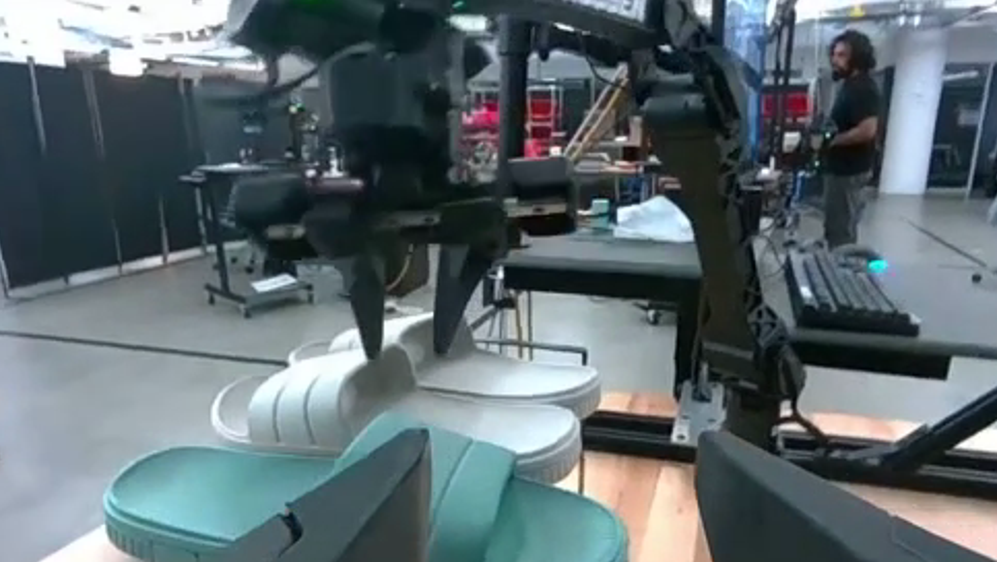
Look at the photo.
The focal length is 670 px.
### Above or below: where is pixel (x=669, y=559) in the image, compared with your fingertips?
Below.

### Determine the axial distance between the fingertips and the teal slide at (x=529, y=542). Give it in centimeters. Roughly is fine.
16 cm.

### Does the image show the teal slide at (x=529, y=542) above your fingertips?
No.

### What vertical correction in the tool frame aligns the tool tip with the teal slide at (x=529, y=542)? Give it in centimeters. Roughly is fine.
13 cm down.

